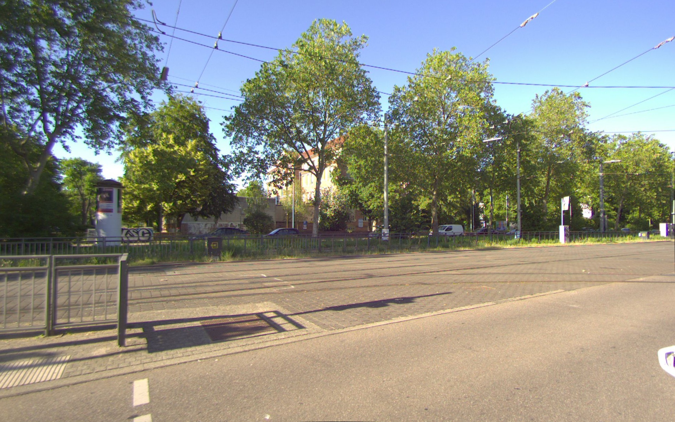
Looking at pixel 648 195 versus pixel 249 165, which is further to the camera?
pixel 648 195

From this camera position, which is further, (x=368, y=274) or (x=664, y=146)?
(x=664, y=146)

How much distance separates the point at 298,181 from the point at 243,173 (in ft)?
137

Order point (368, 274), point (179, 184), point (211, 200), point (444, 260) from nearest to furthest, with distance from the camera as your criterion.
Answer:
point (368, 274) < point (444, 260) < point (179, 184) < point (211, 200)

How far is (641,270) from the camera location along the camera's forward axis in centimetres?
1012

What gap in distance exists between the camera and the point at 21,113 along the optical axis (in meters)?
20.8

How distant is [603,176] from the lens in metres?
56.2

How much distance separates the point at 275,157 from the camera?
88.8ft

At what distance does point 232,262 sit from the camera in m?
11.9

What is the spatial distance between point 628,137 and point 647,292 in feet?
210

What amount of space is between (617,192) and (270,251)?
64.9 m

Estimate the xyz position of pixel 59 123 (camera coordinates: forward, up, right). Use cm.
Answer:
(2055, 511, -1664)

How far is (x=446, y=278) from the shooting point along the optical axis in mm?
8476

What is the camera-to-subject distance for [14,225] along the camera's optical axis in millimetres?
16831

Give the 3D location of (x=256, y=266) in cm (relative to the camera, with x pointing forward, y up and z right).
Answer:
(1080, -158, -262)

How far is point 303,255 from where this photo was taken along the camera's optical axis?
544 inches

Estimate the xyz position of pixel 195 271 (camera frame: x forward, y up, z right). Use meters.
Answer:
(9.71, -1.56, -4.05)

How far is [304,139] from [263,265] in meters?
19.5

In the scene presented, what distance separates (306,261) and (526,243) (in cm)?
1659

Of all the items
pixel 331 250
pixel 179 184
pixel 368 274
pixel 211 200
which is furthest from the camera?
pixel 211 200

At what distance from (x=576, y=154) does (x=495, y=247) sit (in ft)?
102

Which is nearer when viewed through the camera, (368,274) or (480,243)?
(368,274)

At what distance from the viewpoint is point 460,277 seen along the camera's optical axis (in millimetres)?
8561
